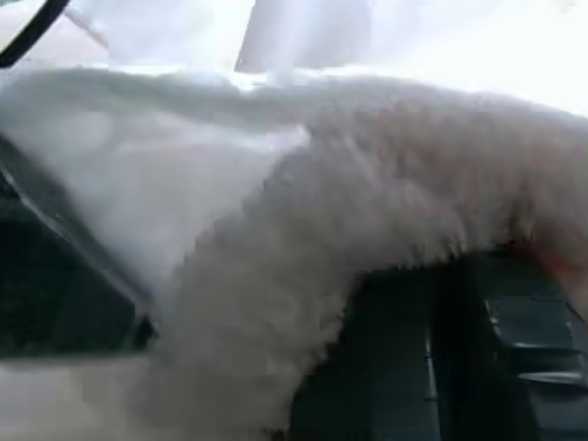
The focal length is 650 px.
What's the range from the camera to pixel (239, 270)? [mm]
around 71 mm

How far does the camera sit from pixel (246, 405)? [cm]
around 7.6 cm

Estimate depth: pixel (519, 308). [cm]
around 6.5 cm

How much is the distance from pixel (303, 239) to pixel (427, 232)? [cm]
around 1.4 cm

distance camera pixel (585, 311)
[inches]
around 3.0 in

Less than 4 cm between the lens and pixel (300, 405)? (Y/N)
N

